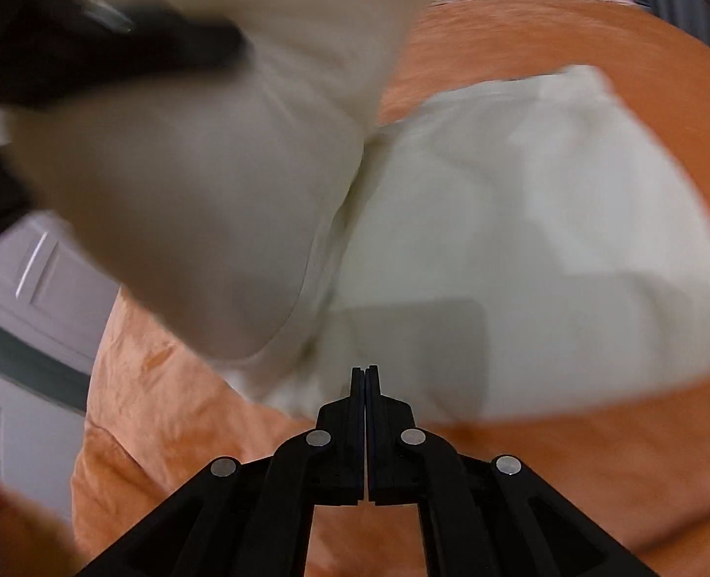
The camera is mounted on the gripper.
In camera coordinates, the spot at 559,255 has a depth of 13.9 centimeters.
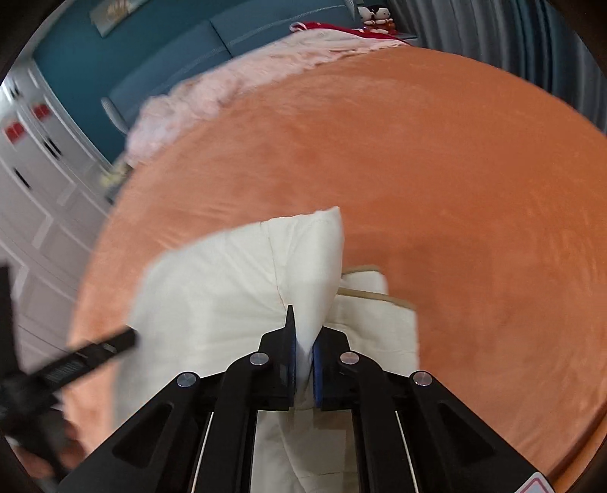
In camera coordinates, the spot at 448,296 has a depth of 17.8 centimeters.
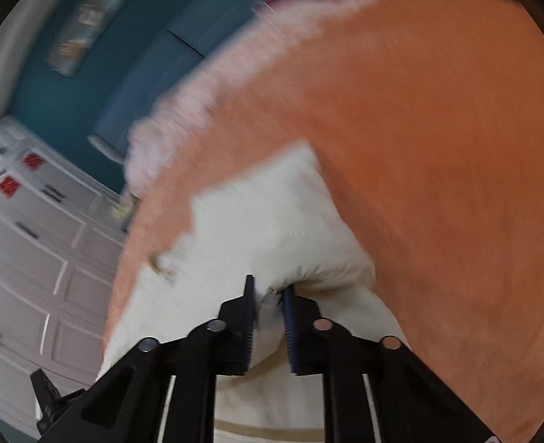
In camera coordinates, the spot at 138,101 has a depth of 117.9 centimeters.
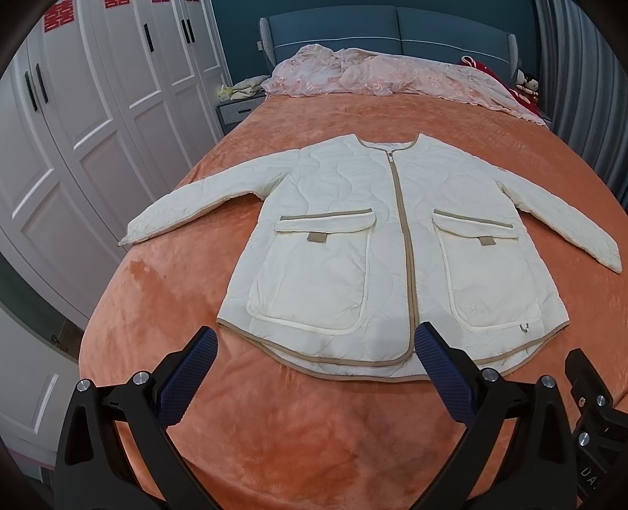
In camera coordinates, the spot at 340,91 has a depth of 110.3 centimeters.
